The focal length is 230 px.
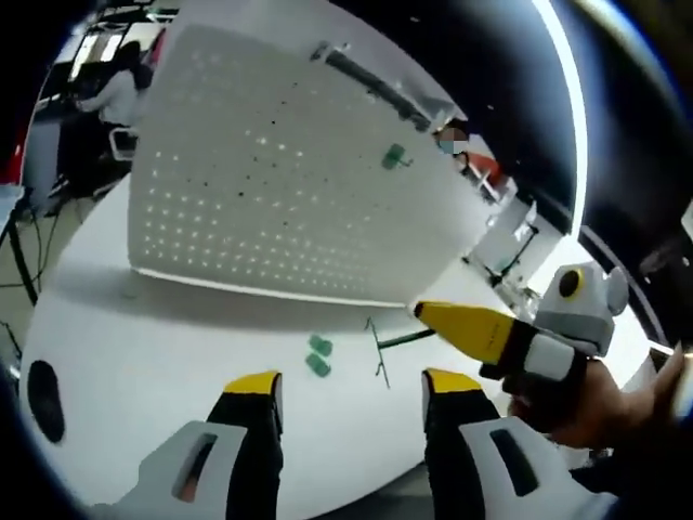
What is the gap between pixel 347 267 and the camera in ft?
1.476

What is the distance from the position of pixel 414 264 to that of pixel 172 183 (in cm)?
50.9

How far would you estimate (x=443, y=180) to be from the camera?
38.9 cm

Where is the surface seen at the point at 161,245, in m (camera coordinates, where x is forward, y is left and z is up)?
(0.260, 0.281, 0.029)

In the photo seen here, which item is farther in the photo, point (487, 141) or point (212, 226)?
point (487, 141)

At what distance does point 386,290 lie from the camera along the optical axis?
564 mm

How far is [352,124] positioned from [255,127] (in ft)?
0.411

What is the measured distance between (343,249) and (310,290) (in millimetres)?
112

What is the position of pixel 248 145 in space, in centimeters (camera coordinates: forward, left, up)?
(23.4, 12.3, 14.4)

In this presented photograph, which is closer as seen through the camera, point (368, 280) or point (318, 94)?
point (318, 94)

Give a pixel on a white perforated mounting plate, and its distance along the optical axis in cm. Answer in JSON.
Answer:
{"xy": [272, 185], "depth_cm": 28.4}

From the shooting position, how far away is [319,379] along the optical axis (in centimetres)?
33.4

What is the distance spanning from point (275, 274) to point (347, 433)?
0.948 ft

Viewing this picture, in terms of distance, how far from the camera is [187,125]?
181 mm

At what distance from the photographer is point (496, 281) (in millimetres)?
2037

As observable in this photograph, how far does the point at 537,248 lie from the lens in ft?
12.995

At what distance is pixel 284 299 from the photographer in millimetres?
434

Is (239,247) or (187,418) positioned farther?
(239,247)

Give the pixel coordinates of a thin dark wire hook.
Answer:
(380, 348)
